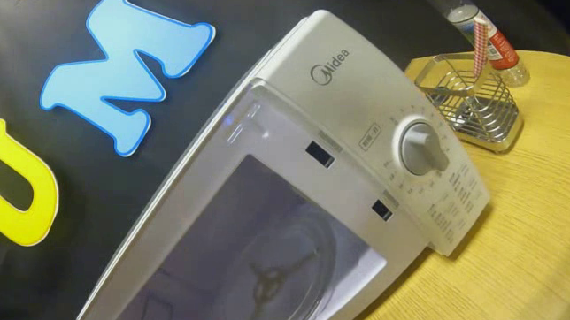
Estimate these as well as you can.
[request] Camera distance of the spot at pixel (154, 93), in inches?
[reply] ~19.9in
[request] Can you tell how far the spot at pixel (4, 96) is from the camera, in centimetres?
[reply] ~43.3cm
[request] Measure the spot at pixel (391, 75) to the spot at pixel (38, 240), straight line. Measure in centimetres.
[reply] ~73.3cm
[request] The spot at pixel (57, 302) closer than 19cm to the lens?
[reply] No
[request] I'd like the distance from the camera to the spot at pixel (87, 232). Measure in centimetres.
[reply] ~49.2cm
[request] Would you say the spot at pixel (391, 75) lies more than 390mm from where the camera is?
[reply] No
